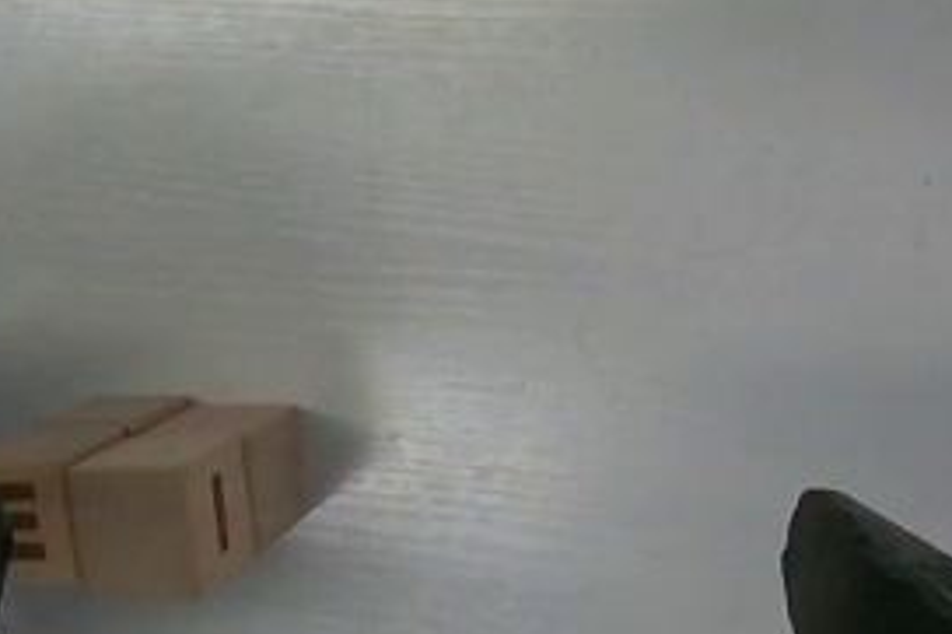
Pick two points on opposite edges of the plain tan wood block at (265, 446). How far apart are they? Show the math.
True size: about 3.2 cm
Edge pixels: (250, 405), (295, 523)
Size in the image = sqrt((295 - 250)^2 + (523 - 405)^2) = 126 px
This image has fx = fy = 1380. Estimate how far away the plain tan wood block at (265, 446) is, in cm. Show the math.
Depth = focal length * true size / size in the image = 1380 * 3.2 / 126 = 35.0 cm
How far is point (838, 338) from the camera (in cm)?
30.9
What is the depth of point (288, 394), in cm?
35.1
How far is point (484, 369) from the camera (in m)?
0.334
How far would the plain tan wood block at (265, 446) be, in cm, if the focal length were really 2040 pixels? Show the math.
Depth = focal length * true size / size in the image = 2040 * 3.2 / 126 = 51.8 cm
